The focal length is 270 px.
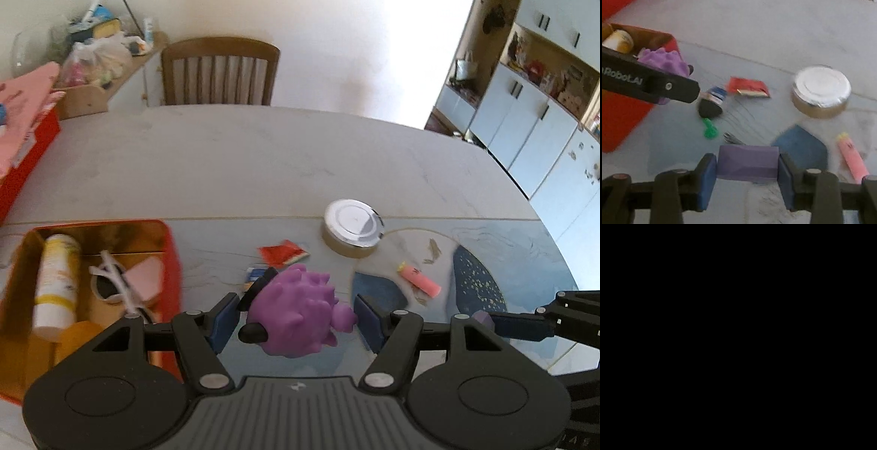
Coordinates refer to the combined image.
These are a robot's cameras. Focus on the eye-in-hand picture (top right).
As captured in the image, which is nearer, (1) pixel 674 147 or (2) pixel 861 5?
(1) pixel 674 147

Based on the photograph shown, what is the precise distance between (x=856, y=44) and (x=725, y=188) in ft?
1.05

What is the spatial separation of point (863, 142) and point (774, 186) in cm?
12.0

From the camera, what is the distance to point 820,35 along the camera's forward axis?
445mm

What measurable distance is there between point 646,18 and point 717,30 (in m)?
0.20

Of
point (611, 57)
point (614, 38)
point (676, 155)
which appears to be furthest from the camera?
point (614, 38)

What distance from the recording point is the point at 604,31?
17.41 inches

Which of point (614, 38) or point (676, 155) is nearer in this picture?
point (676, 155)

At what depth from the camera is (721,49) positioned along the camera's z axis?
0.45 meters

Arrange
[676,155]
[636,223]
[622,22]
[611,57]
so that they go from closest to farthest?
1. [611,57]
2. [636,223]
3. [676,155]
4. [622,22]

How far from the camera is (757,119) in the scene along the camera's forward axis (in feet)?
1.12

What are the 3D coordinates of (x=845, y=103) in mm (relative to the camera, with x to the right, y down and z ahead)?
(136, -9, 329)

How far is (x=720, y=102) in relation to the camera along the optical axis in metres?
0.34

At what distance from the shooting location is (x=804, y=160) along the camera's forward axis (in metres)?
0.29

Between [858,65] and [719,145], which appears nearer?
[719,145]

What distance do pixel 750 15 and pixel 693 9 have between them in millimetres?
135

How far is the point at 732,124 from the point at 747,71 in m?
0.10

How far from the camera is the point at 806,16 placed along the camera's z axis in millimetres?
492

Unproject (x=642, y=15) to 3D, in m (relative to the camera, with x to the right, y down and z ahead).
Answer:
(-0.228, -0.221, 0.577)

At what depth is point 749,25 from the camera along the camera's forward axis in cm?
48.8

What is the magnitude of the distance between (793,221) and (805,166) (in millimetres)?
66

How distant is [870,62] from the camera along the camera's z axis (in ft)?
1.27

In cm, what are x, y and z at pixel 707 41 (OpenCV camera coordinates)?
(-5.6, -12.4, 46.8)
